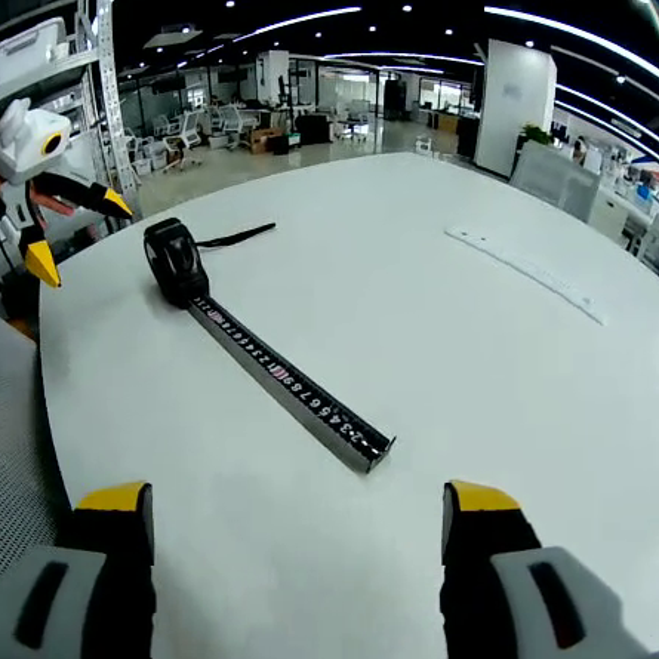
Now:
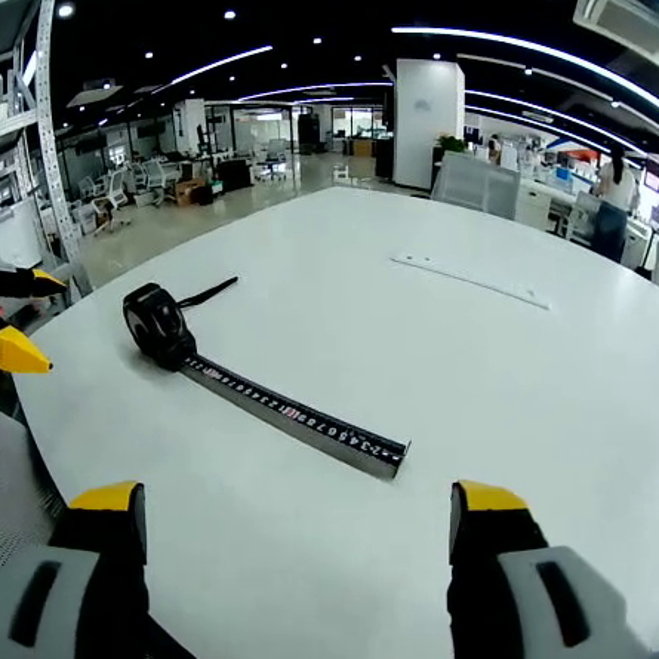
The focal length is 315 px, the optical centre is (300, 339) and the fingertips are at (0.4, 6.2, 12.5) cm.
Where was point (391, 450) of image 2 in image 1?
[372, 441]
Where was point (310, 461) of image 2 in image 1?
[284, 430]
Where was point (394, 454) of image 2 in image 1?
[375, 446]
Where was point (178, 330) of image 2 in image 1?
[191, 268]
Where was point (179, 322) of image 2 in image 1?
[193, 260]
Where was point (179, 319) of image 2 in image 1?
[194, 257]
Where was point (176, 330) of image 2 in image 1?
[189, 268]
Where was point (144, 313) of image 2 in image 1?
[158, 246]
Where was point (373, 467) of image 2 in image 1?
[349, 455]
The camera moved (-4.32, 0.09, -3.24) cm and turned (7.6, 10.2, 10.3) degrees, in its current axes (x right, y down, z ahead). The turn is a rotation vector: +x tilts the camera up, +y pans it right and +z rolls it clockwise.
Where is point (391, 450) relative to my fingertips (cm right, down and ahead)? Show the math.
Same point in image 1: (372, 441)
Lens distortion: small
With the camera's turn undone = (372, 441) rotated by (-7.6, -10.2, -10.3) degrees = (338, 475)
Shift in x = 338 - 391 = -53 px
Pixels from centre = 338 - 300 = 38 px
Depth = (focal length * move right - pixels from centre * move ahead) / shift = (315 * (-4.32) - 38 * (-3.24)) / (-53) = (-1360.8 - (-123.12)) / (-53) = -1237.68 / (-53) = 23.4 cm
Right of the camera ~ 7.3 cm
Down from the camera ~ 8.9 cm
From the fingertips = (right, down, depth) - fingertips = (7.3, 8.9, 23.4) - (0.4, 6.2, 12.5) = (6.9, 2.7, 10.9) cm
Between the fingers? no
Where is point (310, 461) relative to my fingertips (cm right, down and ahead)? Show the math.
Same point in image 1: (284, 430)
Lens distortion: small
With the camera's turn undone = (284, 430) rotated by (-7.6, -10.2, -10.3) degrees = (247, 487)
Shift in x = 247 - 310 = -63 px
Pixels from centre = 247 - 300 = -53 px
Depth = (focal length * move right - pixels from centre * move ahead) / shift = (315 * (-4.32) - (-53) * (-3.24)) / (-63) = (-1360.8 - 171.72) / (-63) = -1532.52 / (-63) = 24.3 cm
Right of the camera ~ 0.8 cm
Down from the camera ~ 9.9 cm
From the fingertips = (right, down, depth) - fingertips = (0.8, 9.9, 24.3) - (0.4, 6.2, 12.5) = (0.4, 3.7, 11.8) cm
Between the fingers? no
